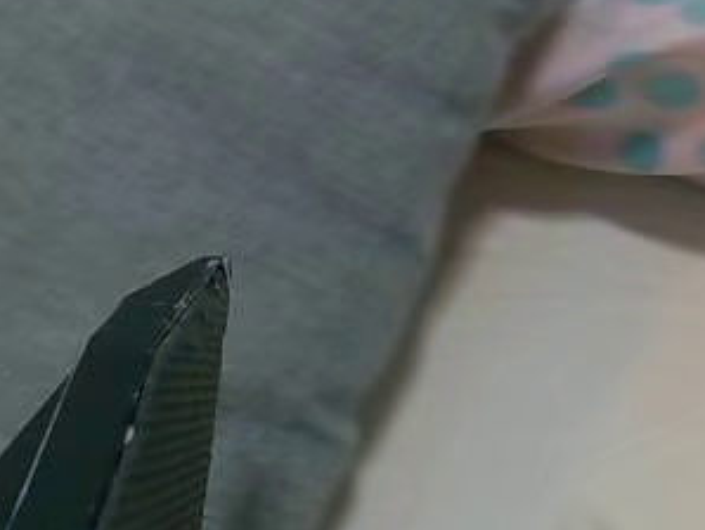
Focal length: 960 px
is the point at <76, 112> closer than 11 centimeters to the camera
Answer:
No
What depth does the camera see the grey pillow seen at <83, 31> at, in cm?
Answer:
18.6
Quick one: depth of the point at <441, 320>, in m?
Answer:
0.282
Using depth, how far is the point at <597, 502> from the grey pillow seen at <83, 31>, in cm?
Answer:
15.8
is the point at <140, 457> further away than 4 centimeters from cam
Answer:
Yes
